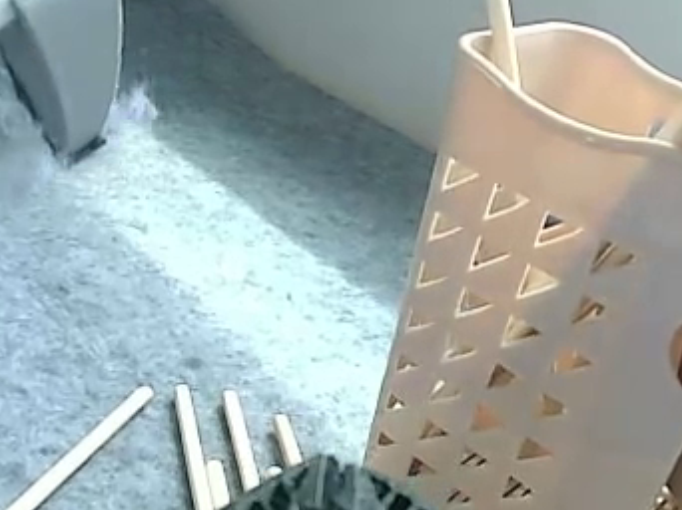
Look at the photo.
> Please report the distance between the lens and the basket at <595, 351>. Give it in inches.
approx. 8.7 inches
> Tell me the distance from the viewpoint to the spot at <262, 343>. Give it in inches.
approx. 14.7 inches
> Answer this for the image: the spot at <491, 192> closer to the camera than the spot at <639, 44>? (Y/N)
Y
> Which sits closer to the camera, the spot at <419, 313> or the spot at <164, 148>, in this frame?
the spot at <419, 313>
